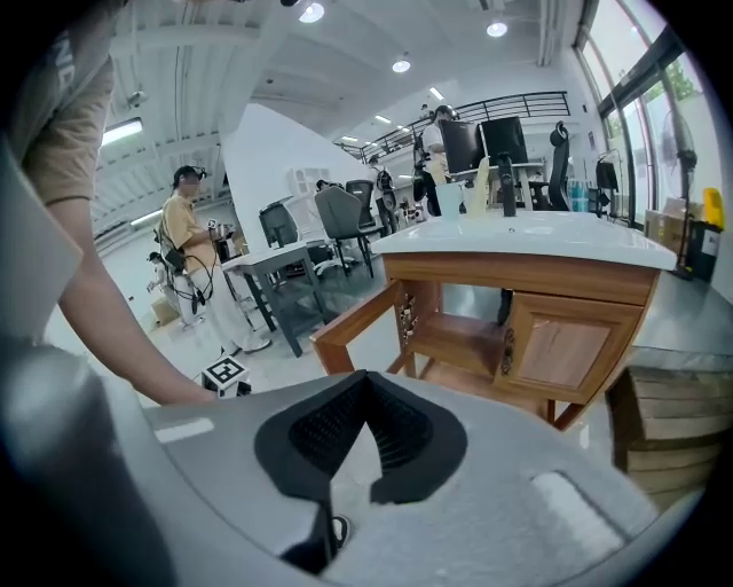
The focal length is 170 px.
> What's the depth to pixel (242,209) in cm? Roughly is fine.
202 cm.
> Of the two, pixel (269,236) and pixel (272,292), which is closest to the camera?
Closer: pixel (272,292)
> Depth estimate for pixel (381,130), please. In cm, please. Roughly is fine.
Its depth is about 489 cm.
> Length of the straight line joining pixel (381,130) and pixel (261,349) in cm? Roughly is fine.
I'd say 731 cm.
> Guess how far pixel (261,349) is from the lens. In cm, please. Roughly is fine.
Looks like 137 cm.
